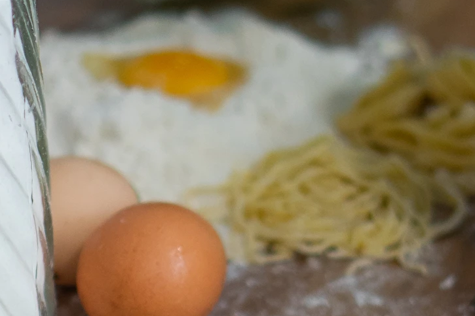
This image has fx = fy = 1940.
max dimension of the egg yolk	5.2 centimeters
the brown egg near (151,273) depth (from camera)	65.7 centimeters
est. distance the pile of flour near (189,129) to the egg yolk near (179,73)	3.3 centimeters
